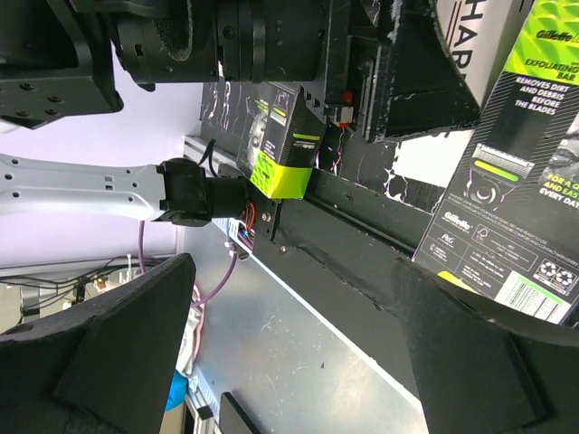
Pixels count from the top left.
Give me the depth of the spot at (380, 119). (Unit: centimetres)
18.2 cm
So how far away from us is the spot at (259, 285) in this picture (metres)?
0.545 m
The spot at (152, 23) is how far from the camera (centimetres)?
16.7 cm
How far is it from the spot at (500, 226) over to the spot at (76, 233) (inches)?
30.0 in
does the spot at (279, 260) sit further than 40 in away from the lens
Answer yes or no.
no
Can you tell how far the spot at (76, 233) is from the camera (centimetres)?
71.9 cm
